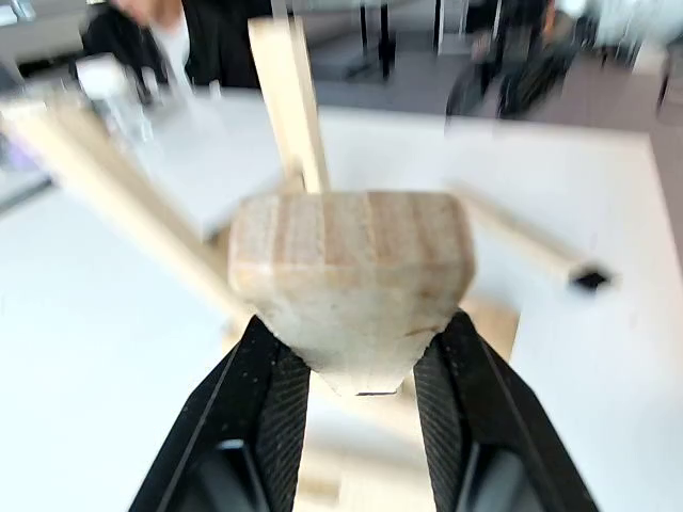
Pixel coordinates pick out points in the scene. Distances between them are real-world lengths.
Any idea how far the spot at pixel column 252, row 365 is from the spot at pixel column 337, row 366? About 2.6 centimetres
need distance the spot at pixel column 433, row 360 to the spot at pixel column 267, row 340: About 3.5 centimetres
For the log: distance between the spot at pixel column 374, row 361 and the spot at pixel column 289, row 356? About 2.1 centimetres
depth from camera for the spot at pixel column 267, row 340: About 6.7 centimetres
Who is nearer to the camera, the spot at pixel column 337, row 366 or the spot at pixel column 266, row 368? The spot at pixel column 266, row 368
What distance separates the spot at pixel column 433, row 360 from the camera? About 6.9 centimetres
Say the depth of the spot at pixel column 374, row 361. About 7.9 centimetres
